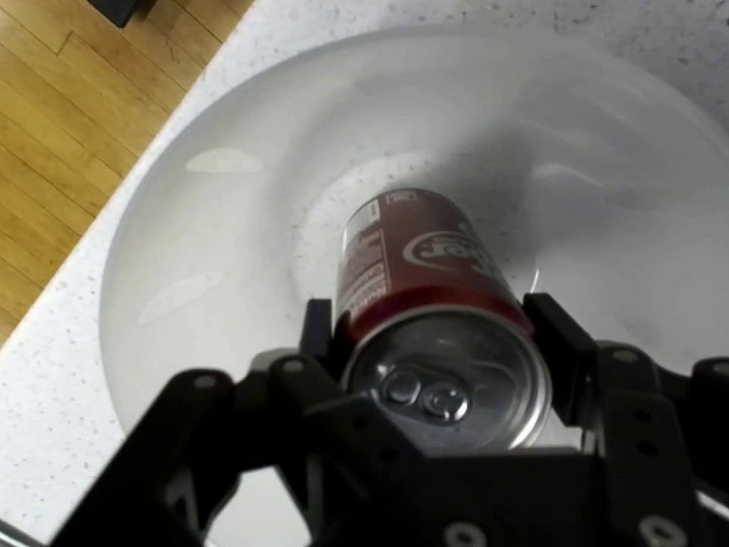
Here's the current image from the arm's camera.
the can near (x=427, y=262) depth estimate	0.152 metres.
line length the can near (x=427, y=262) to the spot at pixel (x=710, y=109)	0.145 metres.
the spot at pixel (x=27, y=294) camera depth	1.220 metres.
